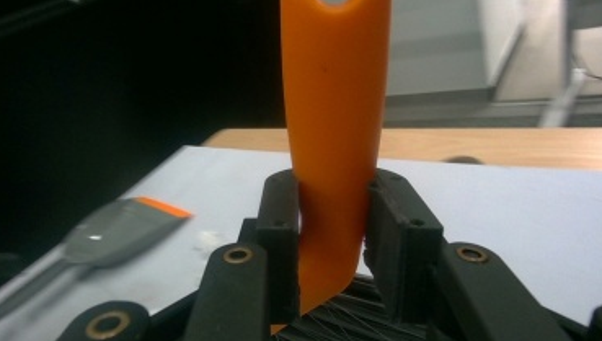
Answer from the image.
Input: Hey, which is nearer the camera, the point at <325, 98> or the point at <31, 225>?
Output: point at <325, 98>
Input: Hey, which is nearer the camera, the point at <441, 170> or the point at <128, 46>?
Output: point at <441, 170>
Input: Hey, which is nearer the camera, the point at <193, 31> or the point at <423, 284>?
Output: point at <423, 284>
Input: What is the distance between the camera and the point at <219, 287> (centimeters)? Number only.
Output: 6.2
